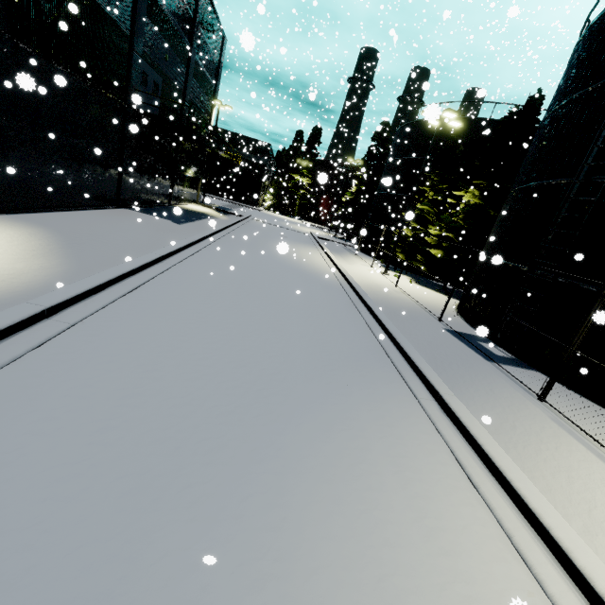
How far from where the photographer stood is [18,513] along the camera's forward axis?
2.52 meters

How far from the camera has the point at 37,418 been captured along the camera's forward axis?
3.39 metres

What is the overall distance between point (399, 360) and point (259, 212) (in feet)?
151

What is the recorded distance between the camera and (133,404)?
13.0 feet

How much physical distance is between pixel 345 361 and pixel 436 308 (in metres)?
9.65

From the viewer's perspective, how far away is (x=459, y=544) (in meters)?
3.34

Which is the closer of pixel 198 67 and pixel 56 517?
pixel 56 517

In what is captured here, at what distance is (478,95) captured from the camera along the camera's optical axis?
6.45 meters

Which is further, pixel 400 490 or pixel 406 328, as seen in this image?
pixel 406 328

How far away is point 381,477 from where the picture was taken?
3.96m

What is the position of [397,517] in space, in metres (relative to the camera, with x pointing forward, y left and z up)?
(3.46, -1.09, -2.46)

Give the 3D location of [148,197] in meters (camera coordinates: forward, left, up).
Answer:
(20.58, 10.45, 7.17)

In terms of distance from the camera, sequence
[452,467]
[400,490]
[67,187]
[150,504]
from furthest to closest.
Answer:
[67,187] > [452,467] > [400,490] > [150,504]

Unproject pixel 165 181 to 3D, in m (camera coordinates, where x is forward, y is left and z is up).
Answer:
(22.80, 10.29, 9.08)

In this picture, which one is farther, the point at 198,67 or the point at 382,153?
the point at 382,153

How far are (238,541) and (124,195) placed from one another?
62.0 feet

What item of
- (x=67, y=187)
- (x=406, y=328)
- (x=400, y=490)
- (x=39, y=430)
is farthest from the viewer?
(x=67, y=187)

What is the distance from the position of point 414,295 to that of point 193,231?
13.4 metres

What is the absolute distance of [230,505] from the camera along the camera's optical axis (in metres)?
3.06

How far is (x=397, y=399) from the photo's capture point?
19.4 feet

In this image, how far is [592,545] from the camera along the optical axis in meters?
4.06

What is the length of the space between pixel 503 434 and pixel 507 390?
2.03 m

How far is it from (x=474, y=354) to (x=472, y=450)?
17.6 feet
